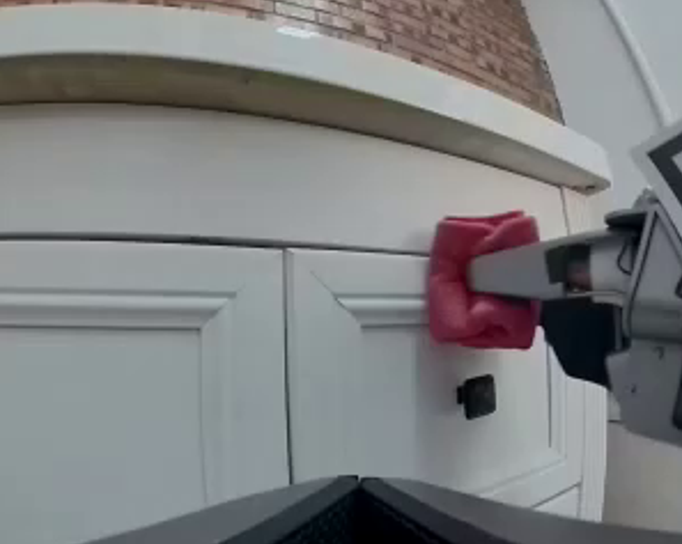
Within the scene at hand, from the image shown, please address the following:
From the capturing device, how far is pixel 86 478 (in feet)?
0.50

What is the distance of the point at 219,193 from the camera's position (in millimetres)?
216

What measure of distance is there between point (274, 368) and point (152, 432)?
0.08 m

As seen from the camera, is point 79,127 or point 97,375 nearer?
point 97,375

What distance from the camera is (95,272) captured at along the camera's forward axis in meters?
0.18

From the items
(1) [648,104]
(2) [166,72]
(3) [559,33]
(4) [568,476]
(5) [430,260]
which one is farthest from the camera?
(3) [559,33]

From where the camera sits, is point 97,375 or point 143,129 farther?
point 143,129

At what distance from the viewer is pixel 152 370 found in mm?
181

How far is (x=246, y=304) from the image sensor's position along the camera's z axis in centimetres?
20.6

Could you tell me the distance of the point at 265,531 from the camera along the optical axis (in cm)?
6.7

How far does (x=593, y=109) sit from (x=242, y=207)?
59.39 inches

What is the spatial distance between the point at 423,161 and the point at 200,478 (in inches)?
11.06

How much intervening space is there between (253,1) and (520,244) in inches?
39.85

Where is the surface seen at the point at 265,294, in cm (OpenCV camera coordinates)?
(-4.7, 1.4, 21.1)

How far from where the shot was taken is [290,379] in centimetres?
20.5

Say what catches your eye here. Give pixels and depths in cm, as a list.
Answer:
- cloth [453, 311]: 22.3 cm

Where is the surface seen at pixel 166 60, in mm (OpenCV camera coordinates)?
(-103, -127, 180)

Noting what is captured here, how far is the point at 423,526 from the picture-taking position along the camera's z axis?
2.72 inches
